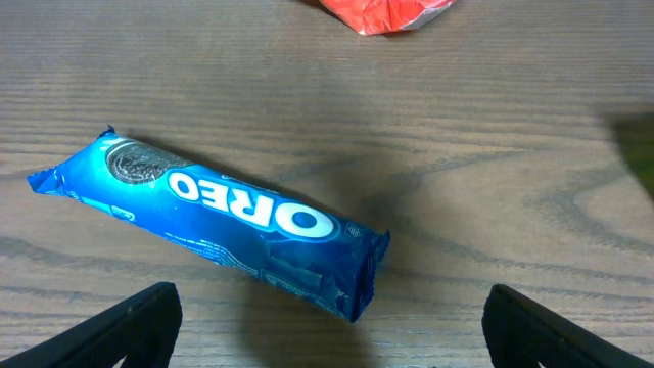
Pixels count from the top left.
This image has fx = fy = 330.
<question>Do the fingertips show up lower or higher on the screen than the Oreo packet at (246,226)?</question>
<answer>lower</answer>
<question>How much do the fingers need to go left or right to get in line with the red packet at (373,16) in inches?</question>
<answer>right by 1.3</answer>
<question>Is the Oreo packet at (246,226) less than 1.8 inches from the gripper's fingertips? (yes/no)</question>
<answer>no</answer>
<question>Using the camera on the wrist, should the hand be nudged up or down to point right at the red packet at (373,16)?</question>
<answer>up</answer>
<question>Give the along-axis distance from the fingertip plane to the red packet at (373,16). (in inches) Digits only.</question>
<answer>7.7</answer>
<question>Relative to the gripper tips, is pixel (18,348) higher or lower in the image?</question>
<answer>lower</answer>
